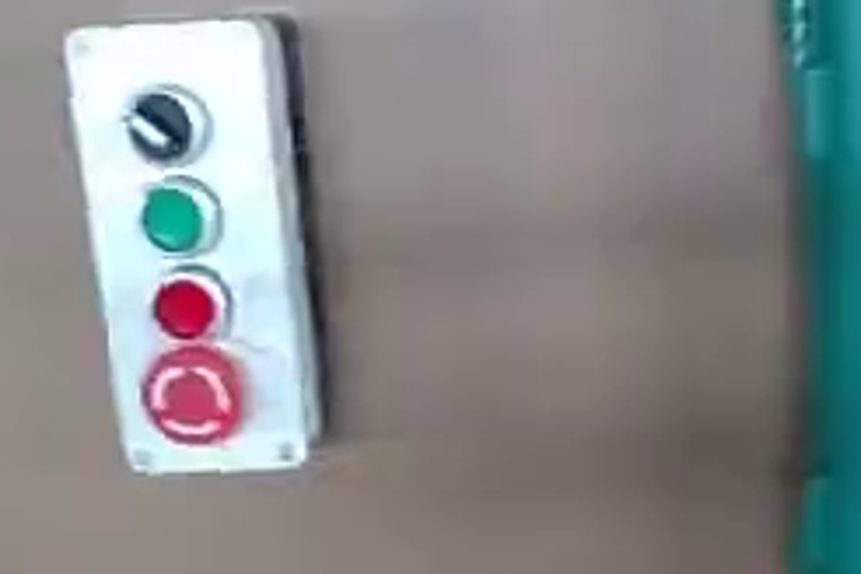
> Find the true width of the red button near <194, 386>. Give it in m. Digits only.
0.038
